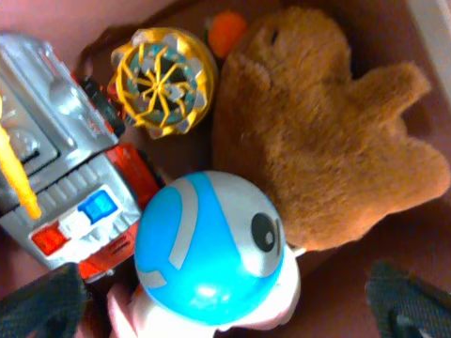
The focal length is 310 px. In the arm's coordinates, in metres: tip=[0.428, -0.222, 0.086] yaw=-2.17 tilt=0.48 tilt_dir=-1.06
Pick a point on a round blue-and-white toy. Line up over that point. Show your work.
Round blue-and-white toy: pixel (210, 244)
Where the gripper would land: (221, 269)
Gap right in the picture ~ -0.004 m
Gap up in the picture ~ 0.007 m
Picture right, in the arm's axes = (cos(yaw), sin(yaw)) = (cos(-2.17), sin(-2.17)) = (-0.564, -0.826)
Picture up, in the arm's axes = (-sin(yaw), cos(yaw)) = (0.826, -0.564)
Move = gap right * picture right + gap up * picture up = -0.004 * (-0.564, -0.826) + 0.007 * (0.826, -0.564) = (0.008, -0.001) m
Goal = tip + move = (0.428, -0.222) + (0.008, -0.001) = (0.436, -0.223) m
Length of the move = sqrt(0.008**2 + (-0.001)**2) = 0.008 m
Lined up before moving (within 0.02 m)? 0.008 < 0.02, so yes
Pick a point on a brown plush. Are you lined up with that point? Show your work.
Brown plush: pixel (310, 137)
Where the gripper would land: (221, 269)
Gap right in the picture ~ 0.042 m
Gap up in the picture ~ 0.047 m
Picture right, in the arm's axes = (cos(yaw), sin(yaw)) = (cos(-2.17), sin(-2.17)) = (-0.564, -0.826)
Picture up, in the arm's axes = (-sin(yaw), cos(yaw)) = (0.826, -0.564)
Move = gap right * picture right + gap up * picture up = 0.042 * (-0.564, -0.826) + 0.047 * (0.826, -0.564) = (0.015, -0.061) m
Goal = tip + move = (0.428, -0.222) + (0.015, -0.061) = (0.443, -0.283) m
Length of the move = sqrt(0.015**2 + (-0.061)**2) = 0.063 m
Lined up (within 0.02 m)? 0.063 >= 0.02, so no
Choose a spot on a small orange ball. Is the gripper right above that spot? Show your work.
Small orange ball: pixel (229, 23)
Where the gripper would land: (221, 269)
Gap right in the picture ~ 0.016 m
Gap up in the picture ~ 0.110 m
Picture right, in the arm's axes = (cos(yaw), sin(yaw)) = (cos(-2.17), sin(-2.17)) = (-0.564, -0.826)
Picture up, in the arm's axes = (-sin(yaw), cos(yaw)) = (0.826, -0.564)
Move = gap right * picture right + gap up * picture up = 0.016 * (-0.564, -0.826) + 0.110 * (0.826, -0.564) = (0.082, -0.075) m
Goal = tip + move = (0.428, -0.222) + (0.082, -0.075) = (0.510, -0.297) m
Length of the move = sqrt(0.082**2 + (-0.075)**2) = 0.111 m
Lined up (within 0.02 m)? 0.111 >= 0.02, so no
